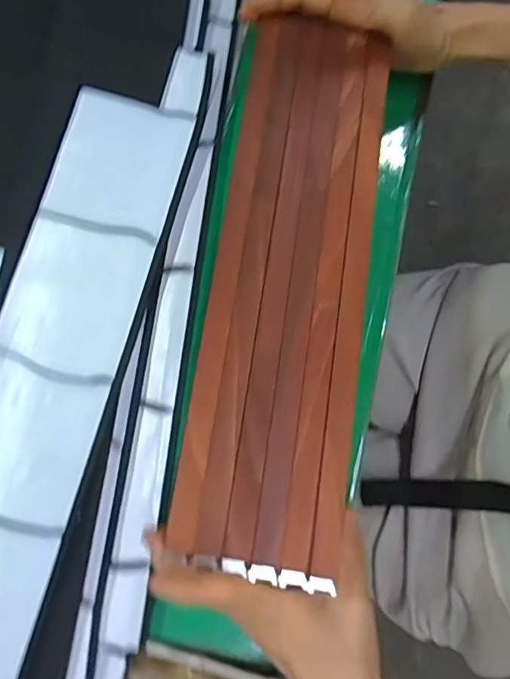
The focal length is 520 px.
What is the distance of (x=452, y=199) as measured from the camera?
3.387ft

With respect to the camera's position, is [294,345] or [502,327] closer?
[294,345]

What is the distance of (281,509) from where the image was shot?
0.274 metres

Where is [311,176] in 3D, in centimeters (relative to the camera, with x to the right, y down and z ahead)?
(3.5, -10.1, 31.1)

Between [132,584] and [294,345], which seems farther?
[132,584]

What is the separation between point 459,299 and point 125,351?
302 millimetres

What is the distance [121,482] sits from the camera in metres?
0.362

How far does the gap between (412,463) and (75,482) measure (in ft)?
0.919

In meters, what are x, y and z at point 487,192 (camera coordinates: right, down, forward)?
(0.484, -0.306, 1.024)

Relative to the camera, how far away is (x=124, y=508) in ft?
1.181

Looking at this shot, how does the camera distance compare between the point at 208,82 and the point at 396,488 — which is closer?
the point at 208,82

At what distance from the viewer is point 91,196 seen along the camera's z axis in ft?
1.200

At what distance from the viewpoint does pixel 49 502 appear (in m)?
0.348

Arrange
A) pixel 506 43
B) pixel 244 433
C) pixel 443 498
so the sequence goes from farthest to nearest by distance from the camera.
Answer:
pixel 443 498
pixel 506 43
pixel 244 433

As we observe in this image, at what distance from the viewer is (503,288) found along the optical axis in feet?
1.506

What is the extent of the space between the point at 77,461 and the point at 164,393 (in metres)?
0.069

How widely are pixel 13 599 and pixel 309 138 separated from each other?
339 millimetres

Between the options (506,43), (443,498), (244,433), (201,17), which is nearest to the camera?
(244,433)

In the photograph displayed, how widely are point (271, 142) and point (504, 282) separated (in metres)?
0.280

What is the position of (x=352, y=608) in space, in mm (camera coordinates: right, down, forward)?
(52, 142, 282)

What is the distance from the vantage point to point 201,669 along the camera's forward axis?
349 mm

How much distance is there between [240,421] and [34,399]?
15.2cm

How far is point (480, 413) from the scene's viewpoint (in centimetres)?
45.0
